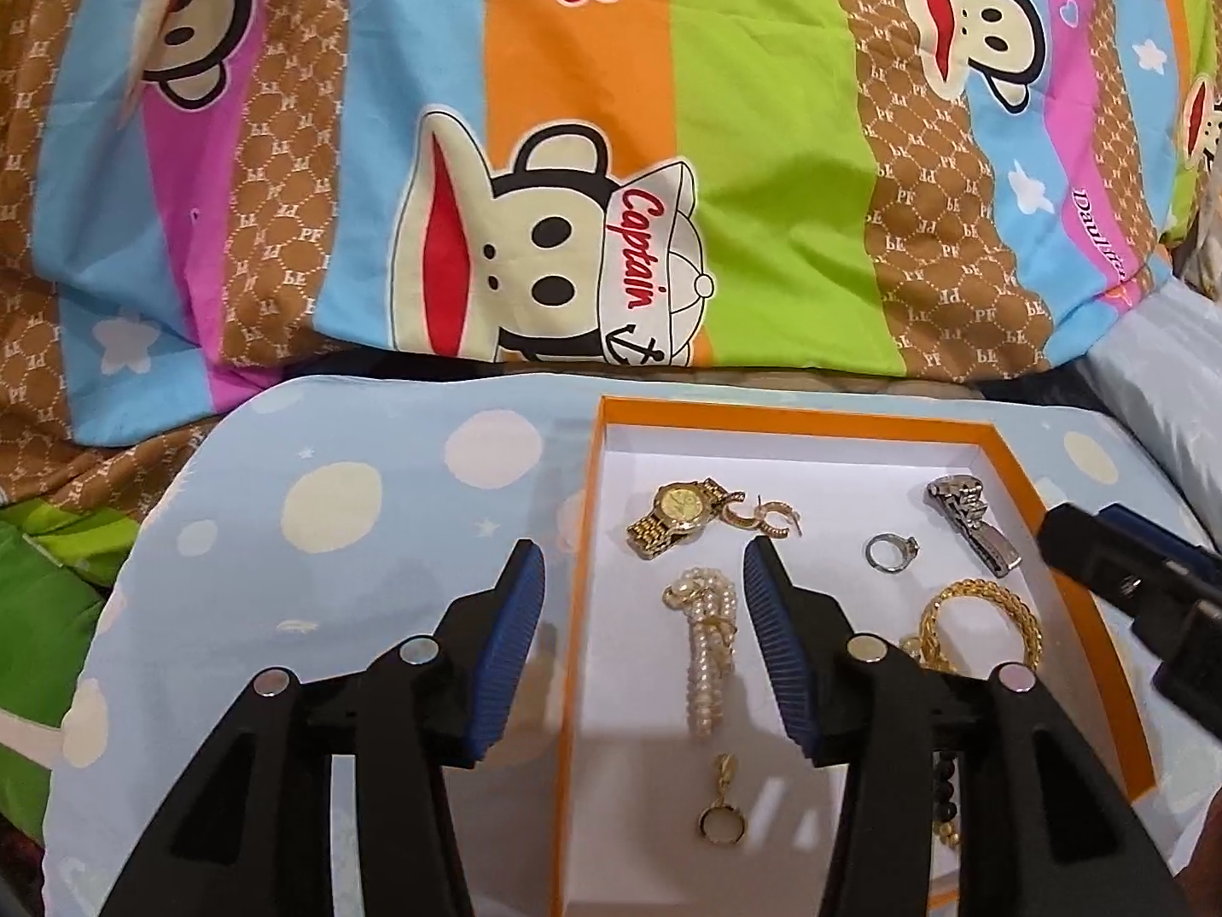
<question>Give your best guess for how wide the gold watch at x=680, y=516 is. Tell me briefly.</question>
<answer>The gold watch at x=680, y=516 measures 2.2cm across.</answer>
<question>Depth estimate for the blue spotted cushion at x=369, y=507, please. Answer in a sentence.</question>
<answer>The z-distance from the camera to the blue spotted cushion at x=369, y=507 is 20.6cm.</answer>
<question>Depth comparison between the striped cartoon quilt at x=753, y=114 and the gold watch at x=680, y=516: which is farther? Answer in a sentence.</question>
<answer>Ranking the striped cartoon quilt at x=753, y=114 and the gold watch at x=680, y=516 by depth, the farther comes out as the striped cartoon quilt.</answer>
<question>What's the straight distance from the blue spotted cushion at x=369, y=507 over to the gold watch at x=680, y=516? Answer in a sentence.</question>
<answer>Between the blue spotted cushion at x=369, y=507 and the gold watch at x=680, y=516, the distance is 13.5cm.</answer>
